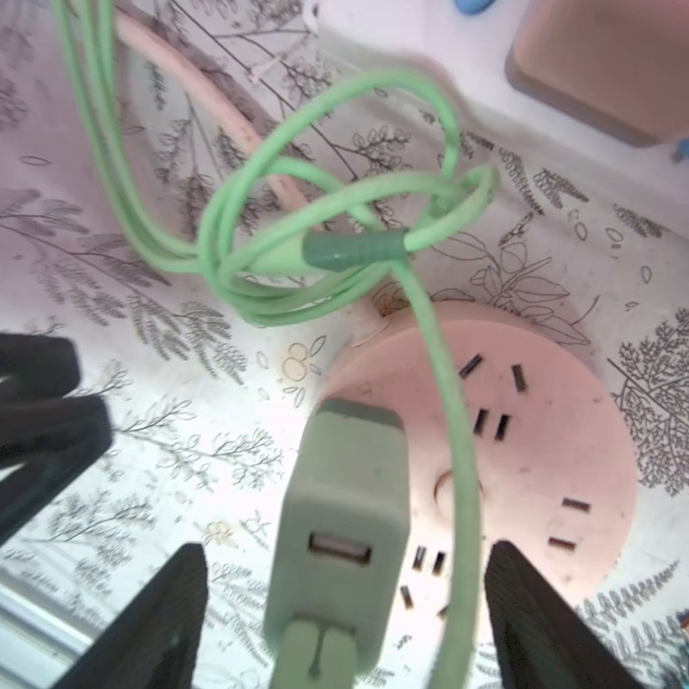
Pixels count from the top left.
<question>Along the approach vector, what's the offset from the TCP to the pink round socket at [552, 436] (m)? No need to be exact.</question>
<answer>0.03 metres in the pointing direction.</answer>
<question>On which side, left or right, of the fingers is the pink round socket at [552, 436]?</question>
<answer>That's right.</answer>
